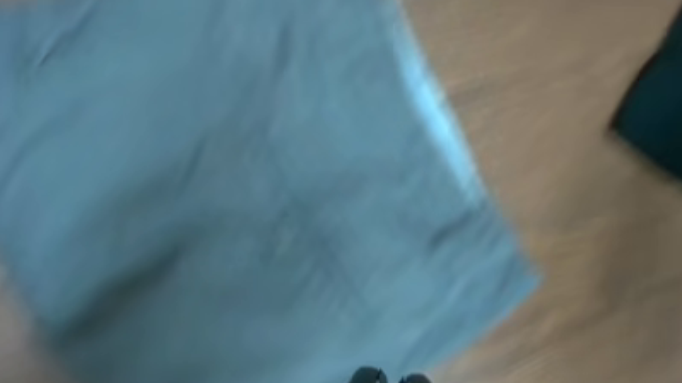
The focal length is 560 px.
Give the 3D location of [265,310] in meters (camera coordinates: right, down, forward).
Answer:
(-0.047, 0.075, 0.356)

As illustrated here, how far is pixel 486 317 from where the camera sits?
0.39 m

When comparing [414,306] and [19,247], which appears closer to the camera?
[19,247]

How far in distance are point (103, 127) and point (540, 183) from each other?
0.980 feet

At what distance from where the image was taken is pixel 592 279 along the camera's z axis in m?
0.42

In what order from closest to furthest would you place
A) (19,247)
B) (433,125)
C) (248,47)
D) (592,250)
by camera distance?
(19,247) → (248,47) → (433,125) → (592,250)

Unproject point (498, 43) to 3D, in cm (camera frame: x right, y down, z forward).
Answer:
(11.7, -10.9, 40.3)

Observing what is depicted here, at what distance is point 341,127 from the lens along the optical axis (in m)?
0.37

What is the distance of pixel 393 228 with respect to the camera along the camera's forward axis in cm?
37.8

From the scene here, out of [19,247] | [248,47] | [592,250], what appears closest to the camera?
[19,247]

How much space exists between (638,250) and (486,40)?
0.21 meters

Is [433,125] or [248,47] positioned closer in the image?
[248,47]

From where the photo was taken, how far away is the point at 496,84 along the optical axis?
401mm

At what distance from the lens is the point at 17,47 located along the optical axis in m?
0.33

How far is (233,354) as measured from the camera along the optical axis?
0.35 m

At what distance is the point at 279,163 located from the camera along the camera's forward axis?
1.184ft

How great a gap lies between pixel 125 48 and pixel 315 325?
0.671ft

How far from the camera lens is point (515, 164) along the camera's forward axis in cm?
40.3

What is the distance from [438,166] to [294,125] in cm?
10.4

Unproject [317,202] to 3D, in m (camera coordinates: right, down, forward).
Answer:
(-0.015, 0.007, 0.366)

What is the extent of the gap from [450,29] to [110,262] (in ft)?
0.89

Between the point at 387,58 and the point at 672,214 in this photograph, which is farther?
the point at 672,214

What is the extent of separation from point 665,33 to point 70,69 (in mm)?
444
